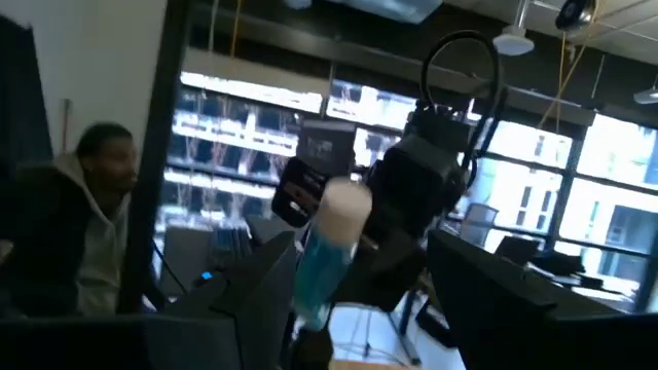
Q: Compared to 0.4 inches, is the white cap near (345, 204) wider? True or false?
A: True.
Q: Which has more distance from the camera: the white cap near (345, 204) or the dark jacket near (48, 207)?
A: The dark jacket is further away.
